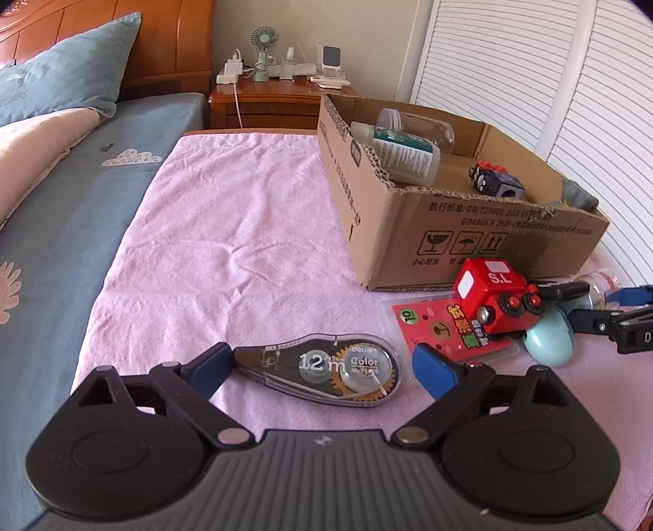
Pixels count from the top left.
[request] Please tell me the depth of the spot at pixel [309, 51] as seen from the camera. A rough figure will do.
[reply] 96 centimeters
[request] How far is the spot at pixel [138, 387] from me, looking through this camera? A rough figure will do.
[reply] 8 centimeters
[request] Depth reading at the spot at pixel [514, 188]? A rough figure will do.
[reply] 26 centimeters
